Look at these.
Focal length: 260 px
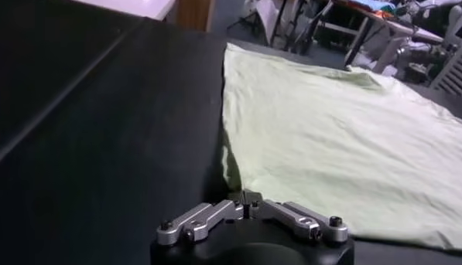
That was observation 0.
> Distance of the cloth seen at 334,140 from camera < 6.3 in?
no
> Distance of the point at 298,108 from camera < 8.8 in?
no
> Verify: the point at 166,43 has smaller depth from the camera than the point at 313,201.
no
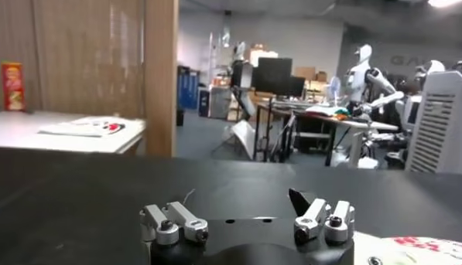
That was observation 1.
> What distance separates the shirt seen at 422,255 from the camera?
The depth is 10.8 in.
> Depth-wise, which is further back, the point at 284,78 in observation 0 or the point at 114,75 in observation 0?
The point at 284,78 in observation 0, I'd say.
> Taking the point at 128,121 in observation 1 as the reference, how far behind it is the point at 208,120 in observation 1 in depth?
206.3 in, approximately.
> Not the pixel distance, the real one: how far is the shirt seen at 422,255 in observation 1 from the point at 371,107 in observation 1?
Straight line: 106.2 in.
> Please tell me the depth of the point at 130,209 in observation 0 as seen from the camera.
The point at 130,209 in observation 0 sits about 8.8 in away.
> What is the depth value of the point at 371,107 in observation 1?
Roughly 103.3 in from the viewpoint.
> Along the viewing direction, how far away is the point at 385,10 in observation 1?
It's about 269.0 in away.
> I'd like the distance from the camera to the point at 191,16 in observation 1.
Depth: 277.8 in.
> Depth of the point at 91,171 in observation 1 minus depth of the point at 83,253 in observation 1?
It's 9.4 in farther away.
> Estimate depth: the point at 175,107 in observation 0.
14.1 in or so.
